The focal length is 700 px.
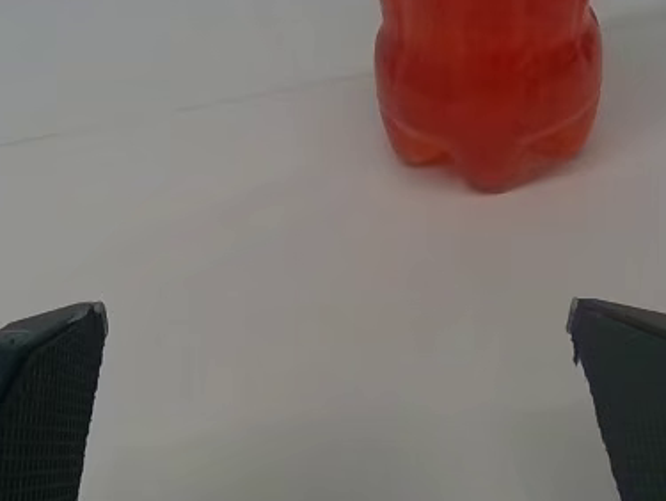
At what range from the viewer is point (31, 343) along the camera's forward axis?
7.5cm

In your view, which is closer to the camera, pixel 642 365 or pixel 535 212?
pixel 642 365

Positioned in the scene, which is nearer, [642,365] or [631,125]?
[642,365]

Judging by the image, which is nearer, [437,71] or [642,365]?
[642,365]

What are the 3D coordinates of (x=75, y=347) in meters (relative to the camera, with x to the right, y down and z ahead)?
(-0.033, 0.012, 0.087)

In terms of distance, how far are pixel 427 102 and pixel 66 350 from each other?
0.13m

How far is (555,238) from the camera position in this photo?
0.595 ft

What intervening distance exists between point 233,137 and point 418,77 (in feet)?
0.26

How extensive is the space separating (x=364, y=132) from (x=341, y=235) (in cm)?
5.1

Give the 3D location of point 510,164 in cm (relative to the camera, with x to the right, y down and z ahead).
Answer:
(4.8, -2.3, 19.4)

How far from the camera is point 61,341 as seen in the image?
83mm

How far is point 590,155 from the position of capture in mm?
205

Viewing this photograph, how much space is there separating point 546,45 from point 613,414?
0.11 m

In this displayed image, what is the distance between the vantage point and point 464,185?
0.20 meters

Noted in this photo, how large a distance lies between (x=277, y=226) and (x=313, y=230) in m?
0.01

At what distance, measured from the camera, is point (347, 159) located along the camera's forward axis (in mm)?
222

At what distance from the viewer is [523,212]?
19.1 centimetres

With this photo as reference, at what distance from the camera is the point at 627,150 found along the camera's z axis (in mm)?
203

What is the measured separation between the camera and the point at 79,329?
8.9 centimetres

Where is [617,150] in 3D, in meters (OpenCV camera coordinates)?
(0.080, -0.028, 0.204)
